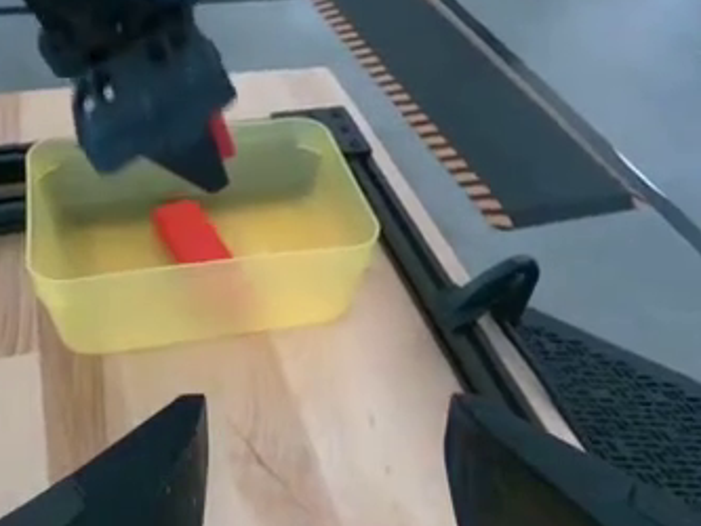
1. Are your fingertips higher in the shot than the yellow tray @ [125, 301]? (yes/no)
no
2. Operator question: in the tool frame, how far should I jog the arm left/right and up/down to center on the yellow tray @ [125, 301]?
3.3 in left, 2.6 in down
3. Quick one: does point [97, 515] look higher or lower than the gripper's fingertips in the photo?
lower
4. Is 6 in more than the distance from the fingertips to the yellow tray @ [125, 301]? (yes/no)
no
